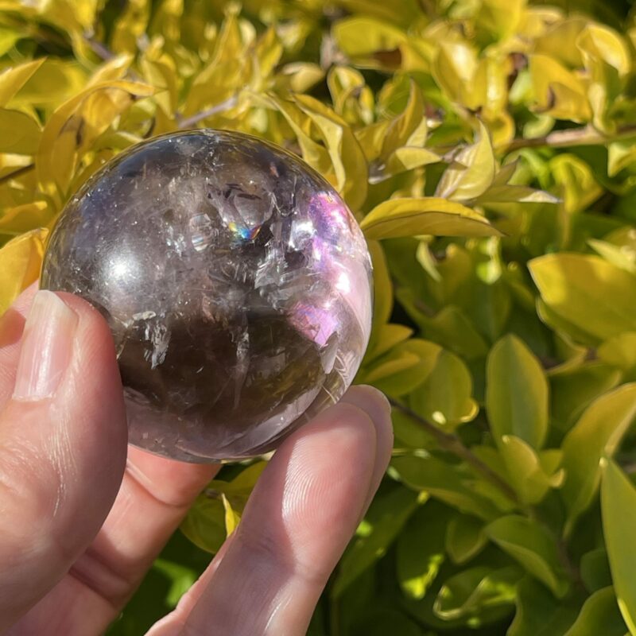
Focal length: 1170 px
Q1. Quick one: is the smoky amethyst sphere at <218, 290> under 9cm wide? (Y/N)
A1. Y

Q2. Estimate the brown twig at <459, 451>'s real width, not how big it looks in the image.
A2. 0.3cm

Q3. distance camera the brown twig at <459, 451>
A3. 28.5cm

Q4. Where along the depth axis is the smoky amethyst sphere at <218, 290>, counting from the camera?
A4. 21.6cm

